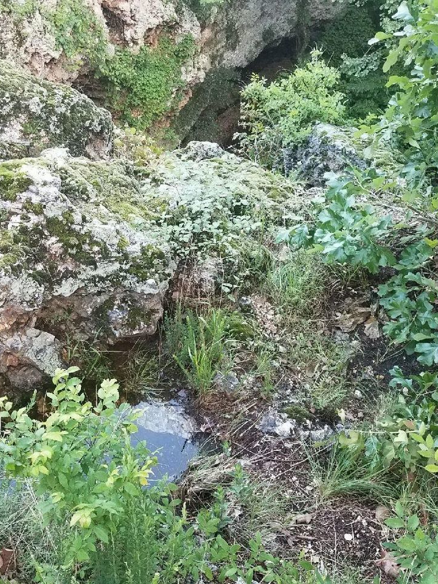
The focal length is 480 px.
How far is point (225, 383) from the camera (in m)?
3.143
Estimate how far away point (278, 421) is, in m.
2.920
